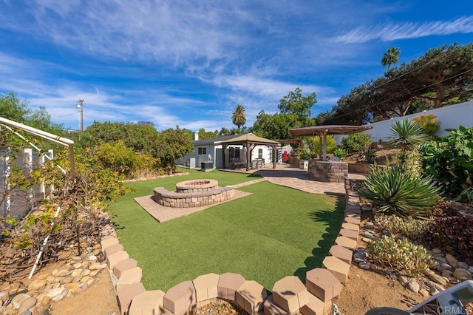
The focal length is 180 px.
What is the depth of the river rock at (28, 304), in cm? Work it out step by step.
Edges: (18, 314), (36, 298)
Physical size ≈ 30.0 cm
Size in the image = sqrt((36 - 18)^2 + (314 - 298)^2) = 24 px
Distance from the camera = focal length * physical size / size in the image = 180 * 30.0 / 24 = 225.0 cm
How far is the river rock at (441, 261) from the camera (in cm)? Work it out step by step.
Edges: (433, 259), (447, 261)
Physical size ≈ 20.8 cm
Size in the image = sqrt((447 - 433)^2 + (261 - 259)^2) = 14 px
Distance from the camera = focal length * physical size / size in the image = 180 * 20.8 / 14 = 267.4 cm
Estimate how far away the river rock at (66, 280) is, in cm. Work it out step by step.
Edges: (59, 282), (73, 278)
Physical size ≈ 20.8 cm
Size in the image = sqrt((73 - 59)^2 + (282 - 278)^2) = 15 px
Distance from the camera = focal length * physical size / size in the image = 180 * 20.8 / 15 = 249.6 cm
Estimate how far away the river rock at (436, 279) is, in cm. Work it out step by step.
Edges: (429, 274), (447, 283)
Physical size ≈ 25.5 cm
Size in the image = sqrt((447 - 429)^2 + (283 - 274)^2) = 20 px
Distance from the camera = focal length * physical size / size in the image = 180 * 25.5 / 20 = 229.5 cm
